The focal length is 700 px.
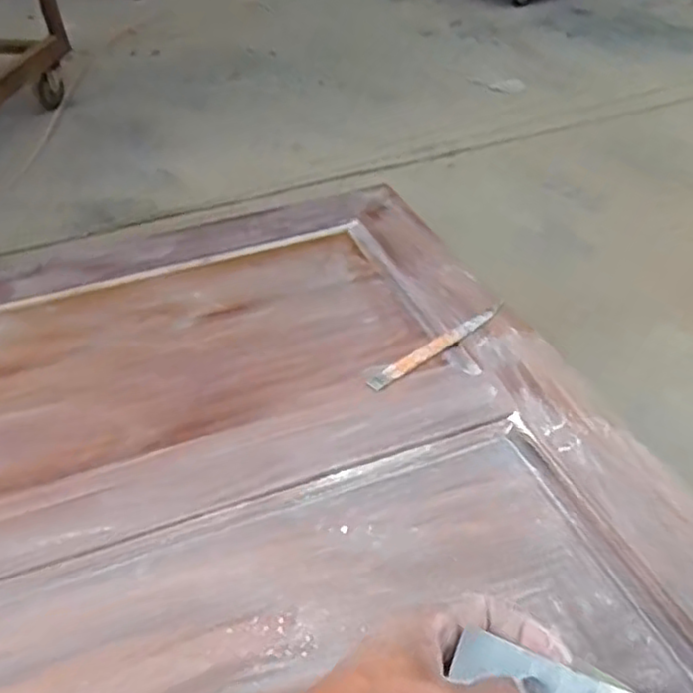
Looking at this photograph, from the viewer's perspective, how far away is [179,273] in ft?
2.72

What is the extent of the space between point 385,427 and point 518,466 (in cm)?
11.7

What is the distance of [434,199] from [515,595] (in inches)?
49.37

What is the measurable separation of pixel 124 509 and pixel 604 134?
5.815 ft

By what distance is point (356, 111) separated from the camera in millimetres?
1945

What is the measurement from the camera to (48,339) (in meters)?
0.74

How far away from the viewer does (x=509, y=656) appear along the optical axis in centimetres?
33.6

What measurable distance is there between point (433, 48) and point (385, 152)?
644 mm

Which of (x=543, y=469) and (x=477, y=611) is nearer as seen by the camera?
(x=477, y=611)

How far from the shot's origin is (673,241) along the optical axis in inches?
59.43

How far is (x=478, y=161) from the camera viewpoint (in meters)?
1.82

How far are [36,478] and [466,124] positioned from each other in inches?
65.80

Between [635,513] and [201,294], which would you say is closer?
[635,513]

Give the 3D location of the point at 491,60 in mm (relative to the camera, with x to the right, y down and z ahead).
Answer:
(460, -910, 2211)

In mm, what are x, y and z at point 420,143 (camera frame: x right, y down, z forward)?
(202, -551, 1891)

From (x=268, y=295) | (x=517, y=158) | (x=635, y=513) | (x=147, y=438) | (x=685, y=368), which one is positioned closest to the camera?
(x=635, y=513)

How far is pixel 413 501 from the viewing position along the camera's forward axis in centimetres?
54.7

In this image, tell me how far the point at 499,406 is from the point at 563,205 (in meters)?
1.15

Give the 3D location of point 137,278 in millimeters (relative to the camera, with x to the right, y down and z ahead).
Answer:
(-246, -81, 821)

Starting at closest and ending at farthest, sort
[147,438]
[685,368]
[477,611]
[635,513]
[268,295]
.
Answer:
[477,611]
[635,513]
[147,438]
[268,295]
[685,368]

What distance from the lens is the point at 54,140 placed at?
6.322ft

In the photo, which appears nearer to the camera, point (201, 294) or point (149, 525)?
point (149, 525)

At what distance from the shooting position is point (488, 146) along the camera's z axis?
6.193ft
